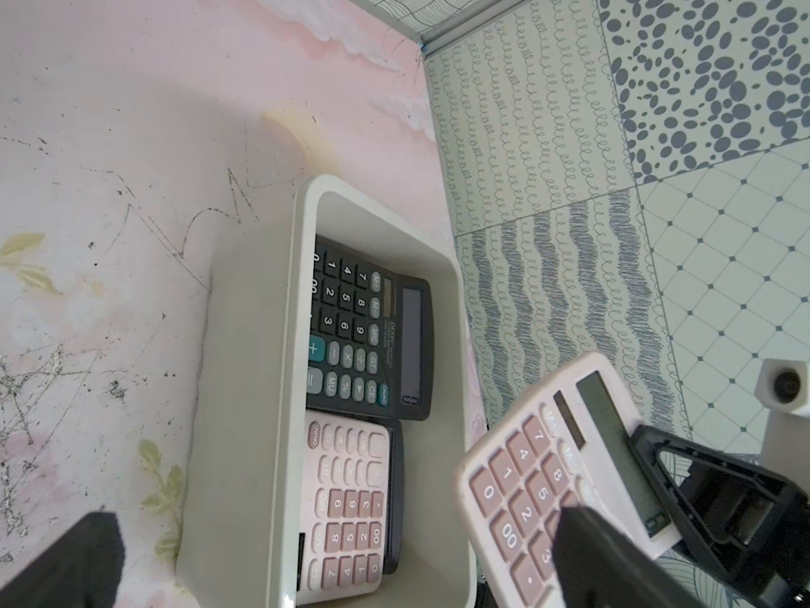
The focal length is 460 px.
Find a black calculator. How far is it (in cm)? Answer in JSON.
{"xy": [372, 312], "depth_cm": 38.6}
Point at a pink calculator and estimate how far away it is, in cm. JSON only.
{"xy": [555, 458], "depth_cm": 25.7}
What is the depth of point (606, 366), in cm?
29.2
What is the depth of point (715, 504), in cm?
27.7
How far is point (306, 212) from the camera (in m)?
0.298
